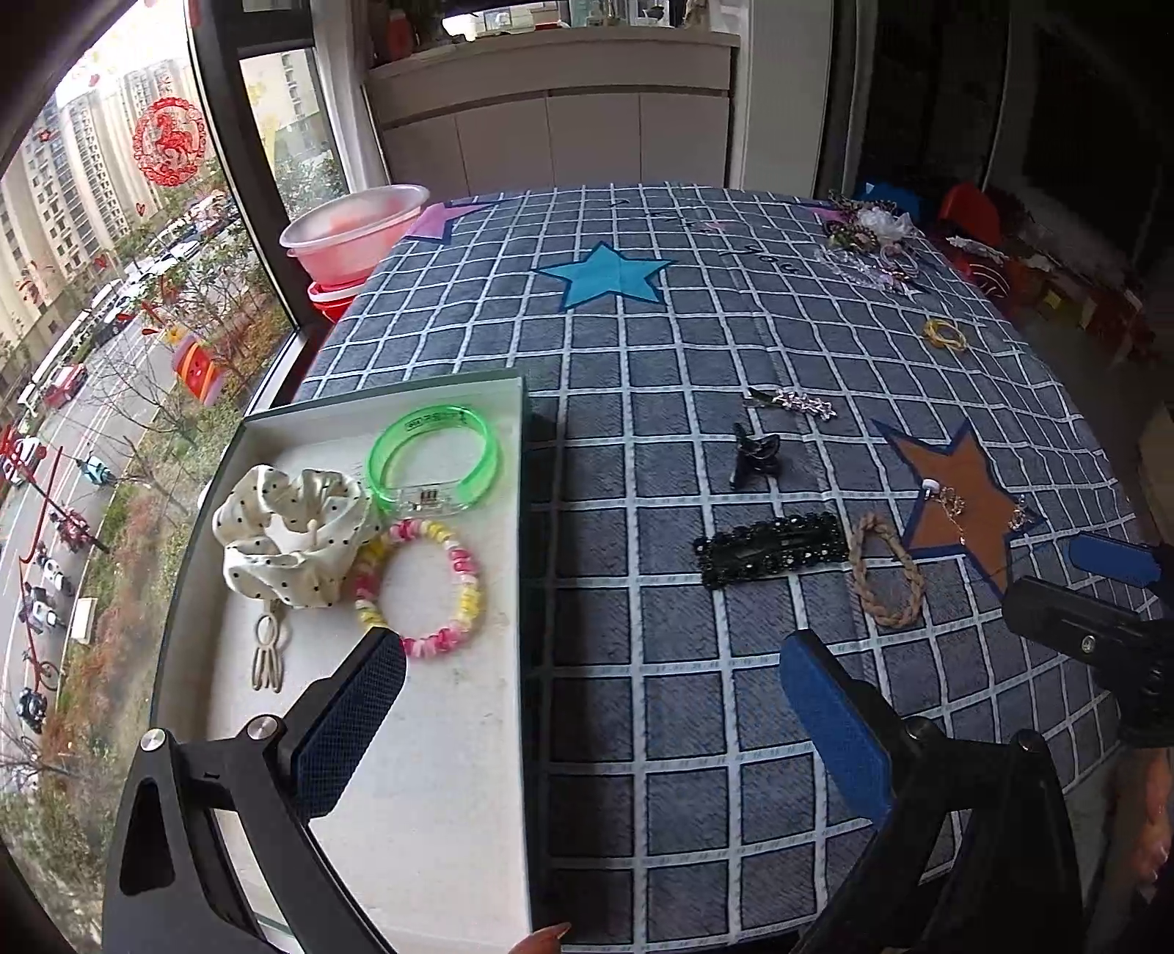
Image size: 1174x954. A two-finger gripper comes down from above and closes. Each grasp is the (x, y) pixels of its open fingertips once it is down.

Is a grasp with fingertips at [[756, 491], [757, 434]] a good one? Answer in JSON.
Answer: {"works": true}

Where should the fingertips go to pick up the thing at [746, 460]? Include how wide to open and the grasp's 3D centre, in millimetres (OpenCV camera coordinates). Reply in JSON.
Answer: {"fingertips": [[719, 447], [787, 466]], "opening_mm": 40, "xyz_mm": [91, -26, 245]}

